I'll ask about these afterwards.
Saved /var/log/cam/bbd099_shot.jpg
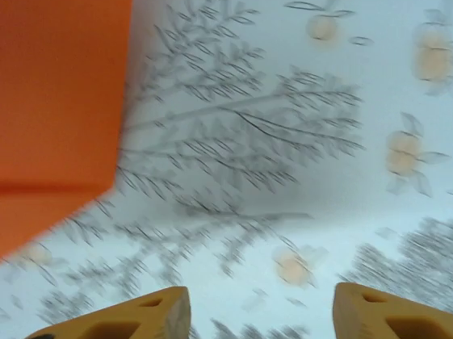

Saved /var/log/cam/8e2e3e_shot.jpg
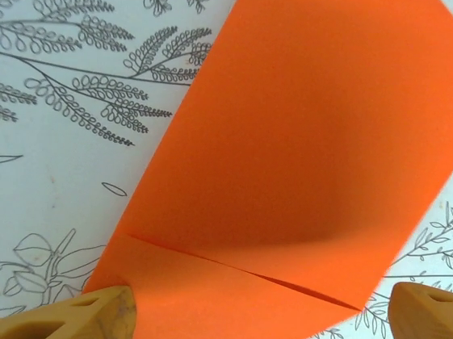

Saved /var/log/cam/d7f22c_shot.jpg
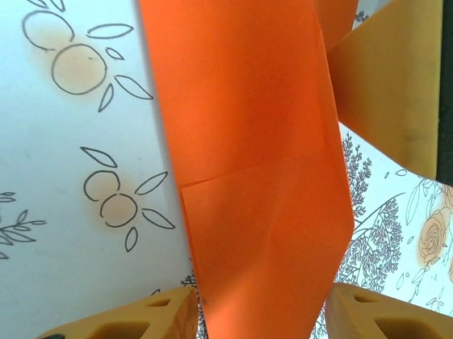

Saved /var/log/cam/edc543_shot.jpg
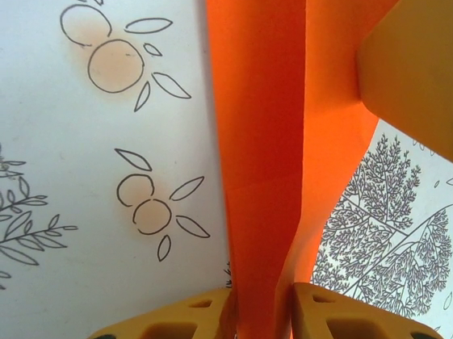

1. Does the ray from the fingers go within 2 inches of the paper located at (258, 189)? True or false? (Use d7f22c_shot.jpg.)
True.
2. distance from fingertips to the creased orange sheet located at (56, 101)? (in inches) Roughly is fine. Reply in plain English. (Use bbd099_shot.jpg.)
3 inches away.
